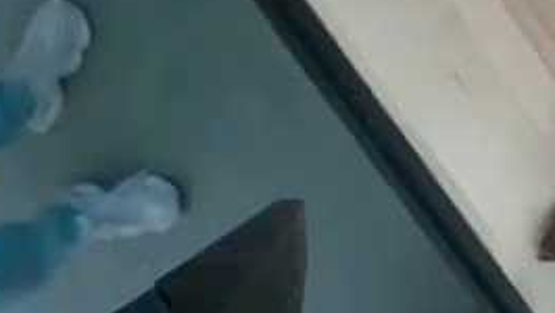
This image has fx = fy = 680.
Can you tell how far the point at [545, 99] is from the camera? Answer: Depth: 287 mm.
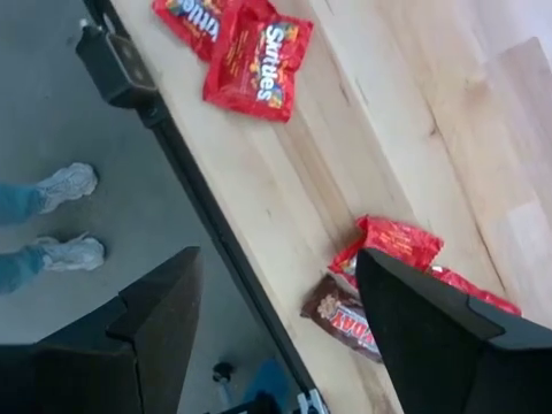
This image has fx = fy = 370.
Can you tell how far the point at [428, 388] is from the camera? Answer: Depth: 74 mm.
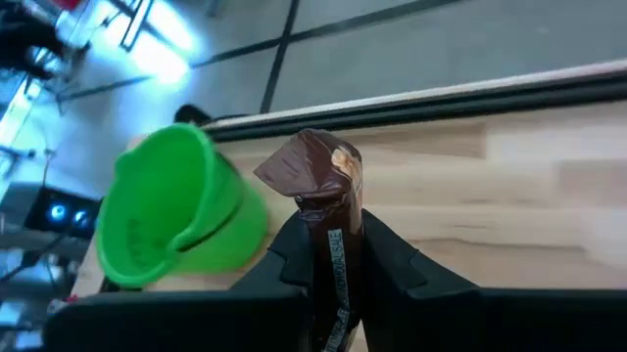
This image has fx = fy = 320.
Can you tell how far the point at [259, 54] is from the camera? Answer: Depth: 2015 mm.
